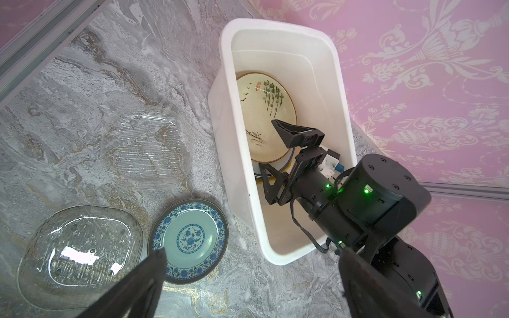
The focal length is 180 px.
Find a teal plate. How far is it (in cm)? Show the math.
Position in the image: (189, 231)
Edges: (169, 208), (210, 271)
Apparent span = √((210 − 169)² + (271 − 208)²) = 75 px
Actual span ≈ 14.9 cm
Depth = focal length × actual span / apparent span = 180 × 14.9 / 75 = 35.8 cm
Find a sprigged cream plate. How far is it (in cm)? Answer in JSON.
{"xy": [266, 101], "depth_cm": 40.5}
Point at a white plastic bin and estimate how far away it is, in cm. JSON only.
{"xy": [290, 52], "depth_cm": 33.7}
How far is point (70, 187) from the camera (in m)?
0.287
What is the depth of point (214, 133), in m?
0.379
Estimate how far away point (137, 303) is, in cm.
7.7
